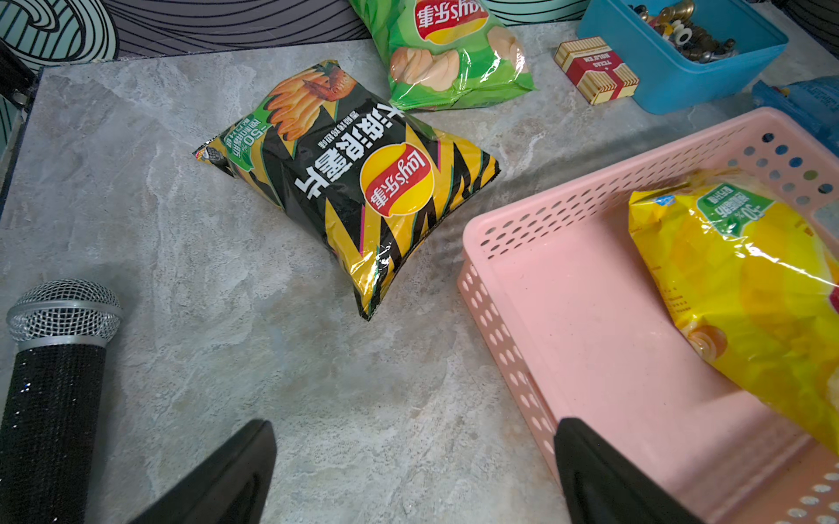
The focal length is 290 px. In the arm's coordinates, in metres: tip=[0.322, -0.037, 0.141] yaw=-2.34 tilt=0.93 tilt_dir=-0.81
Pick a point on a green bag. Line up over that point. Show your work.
Green bag: at (452, 53)
Where the gripper would land: (403, 427)
Gap right in the picture ~ 0.043 m
Gap up in the picture ~ 0.309 m
Picture right, in the arm's axes = (cos(yaw), sin(yaw)) = (cos(-2.34), sin(-2.34)) = (-0.696, -0.718)
Picture up, in the arm's axes = (-sin(yaw), cos(yaw)) = (0.718, -0.696)
Move = gap right * picture right + gap up * picture up = 0.043 * (-0.696, -0.718) + 0.309 * (0.718, -0.696) = (0.192, -0.246) m
Target = tip + move = (0.322, -0.037) + (0.192, -0.246) = (0.514, -0.283) m
Distance to move = sqrt(0.192**2 + (-0.246)**2) = 0.312 m
Lined up before moving (within 0.02 m)? 0.312 >= 0.02, so no
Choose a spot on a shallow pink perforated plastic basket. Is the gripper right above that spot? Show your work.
Shallow pink perforated plastic basket: at (595, 359)
Where the gripper would land: (403, 427)
Gap right in the picture ~ 0.158 m
Gap up in the picture ~ 0.046 m
Picture right, in the arm's axes = (cos(yaw), sin(yaw)) = (cos(-2.34), sin(-2.34)) = (-0.696, -0.718)
Picture up, in the arm's axes = (-sin(yaw), cos(yaw)) = (0.718, -0.696)
Move = gap right * picture right + gap up * picture up = 0.158 * (-0.696, -0.718) + 0.046 * (0.718, -0.696) = (-0.077, -0.145) m
Target = tip + move = (0.322, -0.037) + (-0.077, -0.145) = (0.245, -0.182) m
Distance to move = sqrt((-0.077)**2 + (-0.145)**2) = 0.164 m
Lined up (within 0.02 m)? 0.164 >= 0.02, so no
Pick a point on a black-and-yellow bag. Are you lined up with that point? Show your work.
Black-and-yellow bag: at (365, 175)
Where the gripper would land: (403, 427)
Gap right in the picture ~ -0.033 m
Gap up in the picture ~ 0.159 m
Picture right, in the arm's axes = (cos(yaw), sin(yaw)) = (cos(-2.34), sin(-2.34)) = (-0.696, -0.718)
Picture up, in the arm's axes = (-sin(yaw), cos(yaw)) = (0.718, -0.696)
Move = gap right * picture right + gap up * picture up = -0.033 * (-0.696, -0.718) + 0.159 * (0.718, -0.696) = (0.137, -0.087) m
Target = tip + move = (0.322, -0.037) + (0.137, -0.087) = (0.459, -0.124) m
Distance to move = sqrt(0.137**2 + (-0.087)**2) = 0.162 m
Lined up (within 0.02 m)? 0.162 >= 0.02, so no
